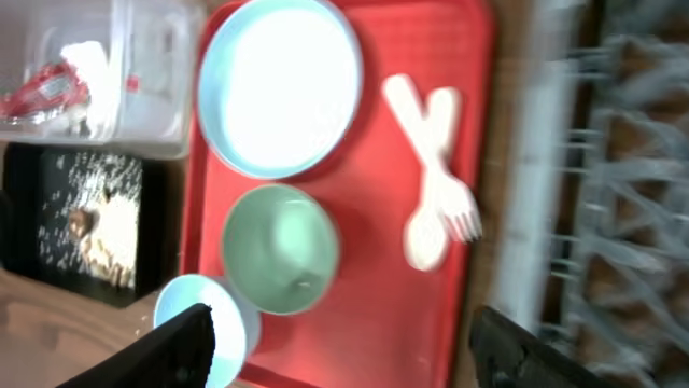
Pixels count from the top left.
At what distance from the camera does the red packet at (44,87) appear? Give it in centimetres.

42.1 centimeters

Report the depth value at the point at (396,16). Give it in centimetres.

32.2 centimeters

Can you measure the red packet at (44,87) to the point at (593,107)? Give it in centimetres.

57.8 centimeters

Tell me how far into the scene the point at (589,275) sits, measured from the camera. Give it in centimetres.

26.6 centimeters

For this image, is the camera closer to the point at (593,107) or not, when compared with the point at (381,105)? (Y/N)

Y

